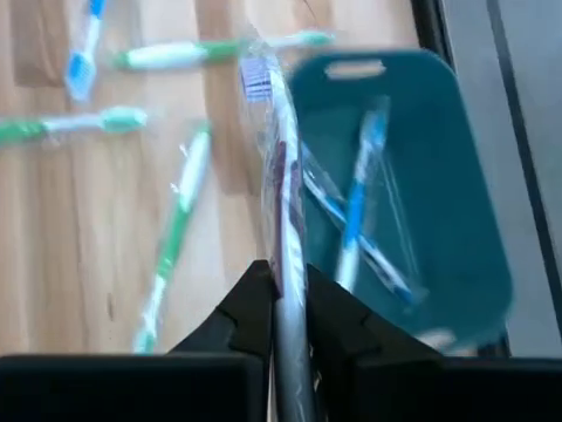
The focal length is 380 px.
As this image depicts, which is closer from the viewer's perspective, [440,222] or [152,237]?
[152,237]

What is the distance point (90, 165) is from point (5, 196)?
56 mm

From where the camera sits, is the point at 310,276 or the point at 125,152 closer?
the point at 310,276

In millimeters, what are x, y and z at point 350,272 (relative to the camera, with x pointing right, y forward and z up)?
(52, 291, -46)

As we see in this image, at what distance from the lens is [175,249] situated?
0.262m

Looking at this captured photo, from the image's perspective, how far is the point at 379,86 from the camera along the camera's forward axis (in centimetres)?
30.7

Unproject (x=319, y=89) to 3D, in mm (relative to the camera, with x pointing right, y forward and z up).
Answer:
(28, 289, 91)

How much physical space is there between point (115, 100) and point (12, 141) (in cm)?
7.3

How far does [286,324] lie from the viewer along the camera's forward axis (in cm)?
7.9

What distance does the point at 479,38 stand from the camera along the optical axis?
1.772 m

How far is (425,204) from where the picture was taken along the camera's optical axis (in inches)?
12.82

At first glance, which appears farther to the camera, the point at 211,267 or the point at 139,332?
the point at 211,267

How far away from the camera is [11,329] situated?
21.8 cm

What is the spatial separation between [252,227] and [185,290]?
0.068m

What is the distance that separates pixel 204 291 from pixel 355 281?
0.398ft

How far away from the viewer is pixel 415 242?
1.117ft

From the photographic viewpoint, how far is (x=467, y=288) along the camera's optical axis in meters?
0.305

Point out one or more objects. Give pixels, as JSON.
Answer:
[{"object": "wrapped toothbrush", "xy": [276, 176]}]
